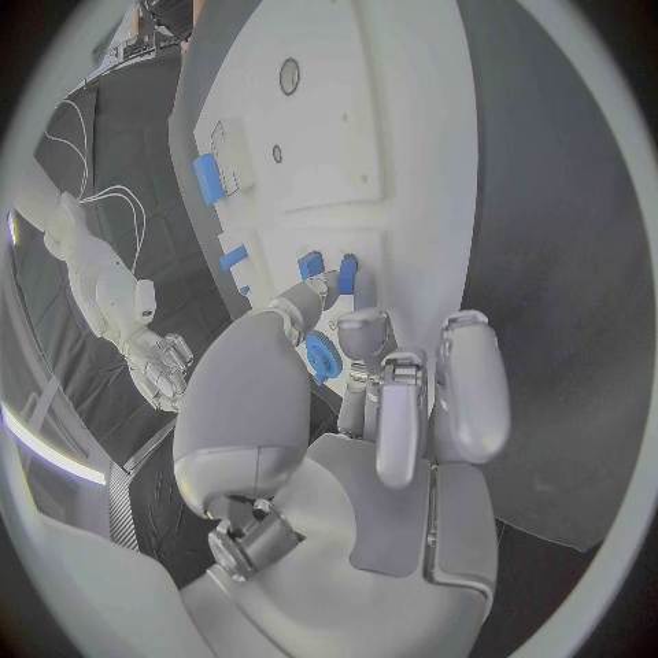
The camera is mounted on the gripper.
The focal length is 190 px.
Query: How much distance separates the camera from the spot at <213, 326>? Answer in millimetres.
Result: 1129
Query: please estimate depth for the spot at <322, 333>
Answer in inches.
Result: 9.1
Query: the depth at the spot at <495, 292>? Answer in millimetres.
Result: 81
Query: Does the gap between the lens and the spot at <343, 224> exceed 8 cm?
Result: yes
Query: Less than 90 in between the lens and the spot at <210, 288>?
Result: yes
